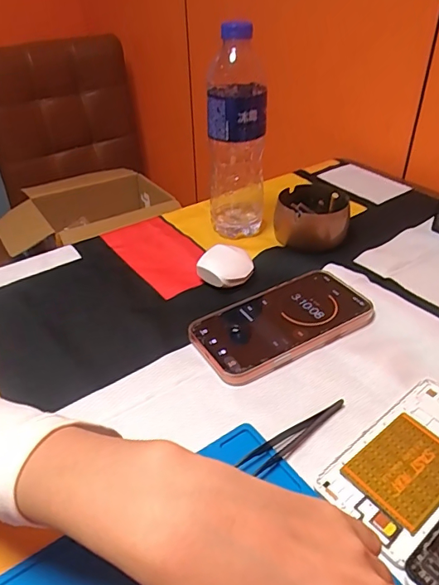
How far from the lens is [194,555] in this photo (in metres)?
0.160

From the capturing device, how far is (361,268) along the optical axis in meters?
0.510

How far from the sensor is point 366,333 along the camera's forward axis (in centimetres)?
42.9

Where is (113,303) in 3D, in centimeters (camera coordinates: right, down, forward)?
(-10.9, 1.1, 47.5)

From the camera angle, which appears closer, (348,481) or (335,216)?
(348,481)

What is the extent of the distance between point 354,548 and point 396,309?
0.965ft

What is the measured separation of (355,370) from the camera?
1.281 ft

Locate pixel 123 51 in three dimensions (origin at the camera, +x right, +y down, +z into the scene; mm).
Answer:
(-264, -663, 1278)

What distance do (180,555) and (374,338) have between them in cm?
30.8

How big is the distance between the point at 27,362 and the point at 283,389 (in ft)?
0.814

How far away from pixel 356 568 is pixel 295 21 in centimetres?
56.8

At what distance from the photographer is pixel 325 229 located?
1.762 feet

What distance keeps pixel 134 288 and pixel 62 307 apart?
0.251ft

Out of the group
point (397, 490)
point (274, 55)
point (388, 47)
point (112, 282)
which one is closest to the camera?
point (397, 490)

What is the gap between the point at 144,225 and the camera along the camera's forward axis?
0.602 metres

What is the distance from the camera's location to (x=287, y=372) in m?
0.392

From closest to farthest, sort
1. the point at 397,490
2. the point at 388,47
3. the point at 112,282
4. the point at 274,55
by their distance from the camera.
the point at 397,490 < the point at 112,282 < the point at 274,55 < the point at 388,47

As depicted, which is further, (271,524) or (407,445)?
(407,445)

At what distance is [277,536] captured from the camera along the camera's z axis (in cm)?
17.5

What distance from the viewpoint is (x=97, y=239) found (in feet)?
1.887

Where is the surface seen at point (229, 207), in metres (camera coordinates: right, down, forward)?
(0.012, -0.110, 0.600)

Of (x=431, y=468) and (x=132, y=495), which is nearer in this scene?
(x=132, y=495)

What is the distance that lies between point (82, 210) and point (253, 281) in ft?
2.773
